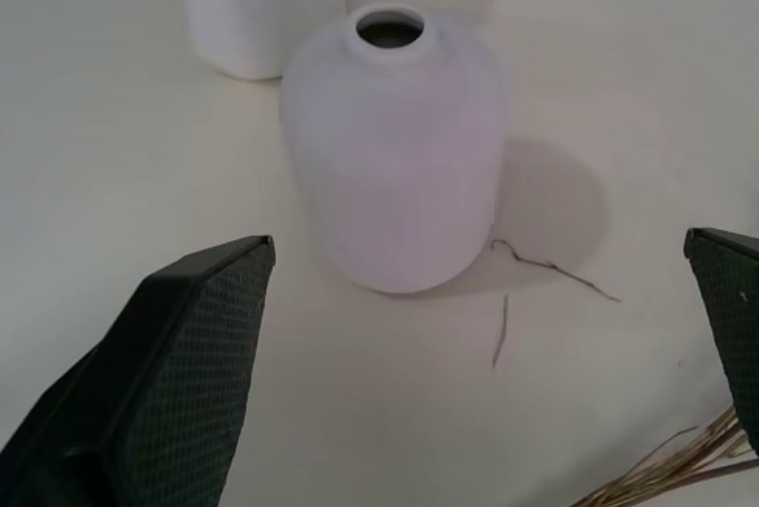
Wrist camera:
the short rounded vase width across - 7 centimeters
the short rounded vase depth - 18 centimeters
